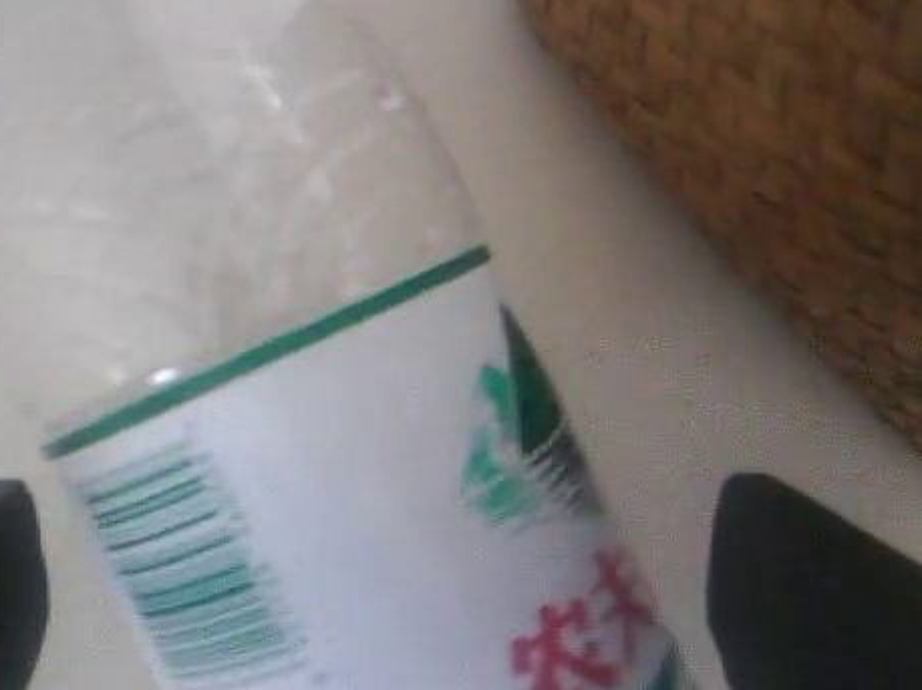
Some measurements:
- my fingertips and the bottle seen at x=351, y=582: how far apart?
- roughly 1.2 in
